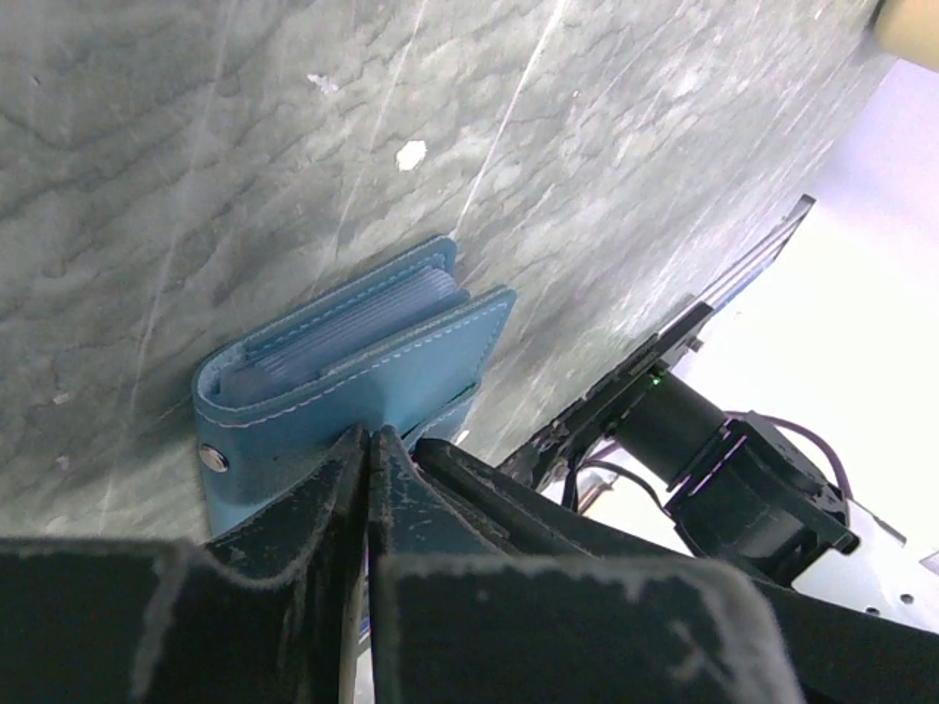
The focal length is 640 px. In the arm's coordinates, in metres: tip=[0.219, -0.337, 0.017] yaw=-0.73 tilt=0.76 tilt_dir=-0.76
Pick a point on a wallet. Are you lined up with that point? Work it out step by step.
Wallet: at (371, 358)
Where the gripper would land if lowered vertically: (323, 388)
Gap right in the image ≈ 0.002 m
Gap up in the image ≈ 0.028 m
Image right, in the arm's axes = (cos(yaw), sin(yaw)) = (cos(-0.73), sin(-0.73)) = (0.745, -0.667)
Image up, in the arm's axes = (-sin(yaw), cos(yaw)) = (0.667, 0.745)
Move = gap right * image right + gap up * image up = 0.002 * (0.745, -0.667) + 0.028 * (0.667, 0.745) = (0.020, 0.020) m
Target = tip + move = (0.219, -0.337) + (0.020, 0.020) = (0.239, -0.317) m
Distance to move = sqrt(0.020^2 + 0.020^2) = 0.028 m
Lined up (within 0.02 m)? 0.028 >= 0.02, so no
